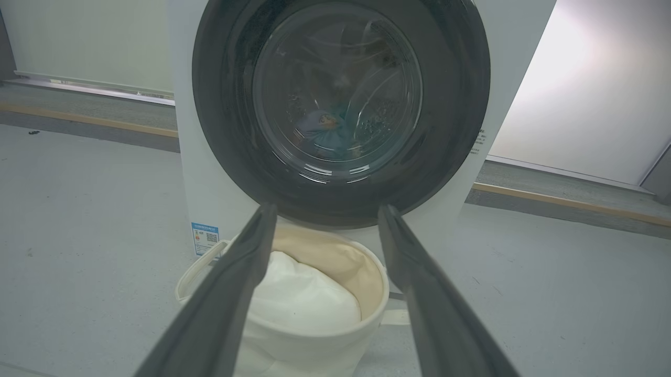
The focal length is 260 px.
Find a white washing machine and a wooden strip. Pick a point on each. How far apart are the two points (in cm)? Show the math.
White washing machine: at (285, 140), depth ≈ 53.4 cm
Wooden strip: at (73, 118), depth ≈ 121.3 cm
Difference in the image plane ≈ 119.7 cm
Depth difference = 121.3 - 53.4 = 67.9 cm
Straight-line distance = √(difference in the image plane² + depth difference²) = √(119.7² + 67.9²) = 137.6 cm
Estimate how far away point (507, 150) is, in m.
1.439
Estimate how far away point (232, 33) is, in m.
0.391
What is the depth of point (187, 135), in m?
0.500
